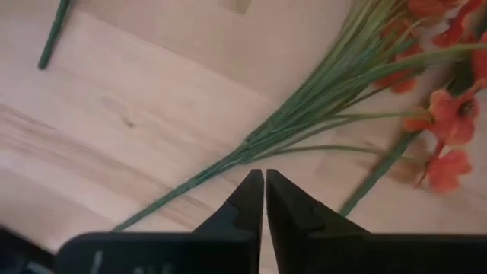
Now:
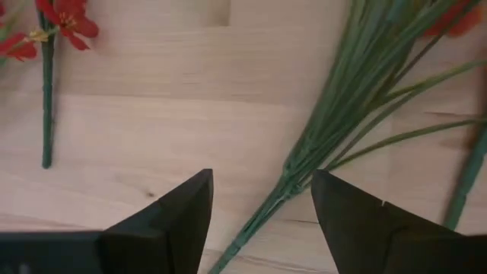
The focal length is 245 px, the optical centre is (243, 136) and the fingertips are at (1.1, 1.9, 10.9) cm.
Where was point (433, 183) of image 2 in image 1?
[341, 187]
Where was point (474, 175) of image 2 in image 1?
[367, 190]
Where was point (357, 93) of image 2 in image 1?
[314, 105]
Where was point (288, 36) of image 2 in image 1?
[283, 44]
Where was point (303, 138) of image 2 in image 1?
[266, 123]
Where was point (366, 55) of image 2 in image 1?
[329, 83]
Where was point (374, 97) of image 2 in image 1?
[327, 113]
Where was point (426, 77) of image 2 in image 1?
[362, 112]
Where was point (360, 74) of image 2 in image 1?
[320, 94]
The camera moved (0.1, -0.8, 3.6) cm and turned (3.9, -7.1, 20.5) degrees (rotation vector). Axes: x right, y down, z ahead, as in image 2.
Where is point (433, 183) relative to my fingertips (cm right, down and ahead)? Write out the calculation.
Same point in image 1: (341, 187)
Lens distortion: small
Without the rotation = (341, 187) rotated by (-3.9, 7.1, -20.5) degrees = (395, 162)
Shift in x = 395 - 433 = -38 px
Pixels from centre = 395 - 243 = 152 px
Depth = (focal length · move right - pixels from centre · move ahead) / shift = (245 · 0.1 - 152 · 3.6) / (-38) = (24.5 - 547.2) / (-38) = -522.7 / (-38) = 13.8 cm
Right of the camera ≈ 10.9 cm
Down from the camera ≈ 2.7 cm
From the fingertips = (right, down, depth) - fingertips = (10.9, 2.7, 13.8) - (1.1, 1.9, 10.9) = (9.8, 0.8, 2.9) cm
Between the fingers? no
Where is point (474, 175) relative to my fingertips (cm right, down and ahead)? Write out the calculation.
Same point in image 1: (367, 190)
Lens distortion: small
Without the rotation = (367, 190) rotated by (-3.9, 7.1, -20.5) degrees = (425, 155)
Shift in x = 425 - 474 = -49 px
Pixels from centre = 425 - 243 = 182 px
Depth = (focal length · move right - pixels from centre · move ahead) / shift = (245 · 0.1 - 182 · 3.6) / (-49) = (24.5 - 655.2) / (-49) = -630.7 / (-49) = 12.9 cm
Right of the camera = (x - centre x) · depth / focal length = (474 - 243) · 12.9 / 245 = 12.2 cm
Down from the camera = (y - centre y) · depth / focal length = (175 - 136) · 12.9 / 245 = 2.1 cm
From the fingertips = (right, down, depth) - fingertips = (12.2, 2.1, 12.9) - (1.1, 1.9, 10.9) = (11.1, 0.2, 2.0) cm
Between the fingers? no
